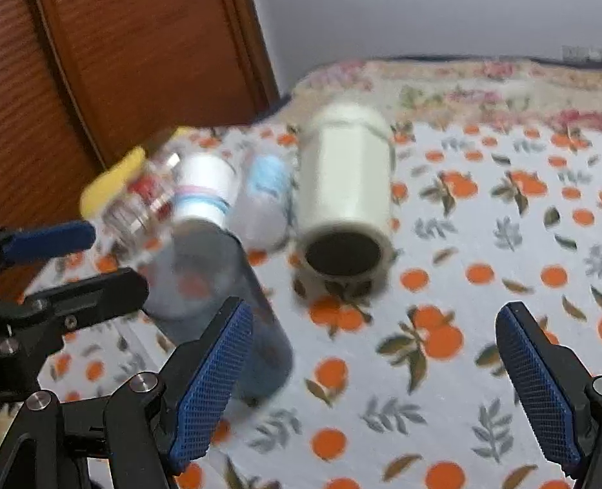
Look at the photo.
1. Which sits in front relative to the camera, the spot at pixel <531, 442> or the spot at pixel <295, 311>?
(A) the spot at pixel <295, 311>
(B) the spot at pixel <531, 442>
B
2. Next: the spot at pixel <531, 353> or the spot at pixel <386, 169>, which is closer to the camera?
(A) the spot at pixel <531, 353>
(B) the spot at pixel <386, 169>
A
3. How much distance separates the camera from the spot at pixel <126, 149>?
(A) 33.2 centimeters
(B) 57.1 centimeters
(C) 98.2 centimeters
C
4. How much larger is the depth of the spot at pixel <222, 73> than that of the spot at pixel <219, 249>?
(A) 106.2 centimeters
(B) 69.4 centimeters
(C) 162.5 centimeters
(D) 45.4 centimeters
A
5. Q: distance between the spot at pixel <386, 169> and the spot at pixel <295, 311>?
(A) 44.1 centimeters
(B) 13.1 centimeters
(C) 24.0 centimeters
B
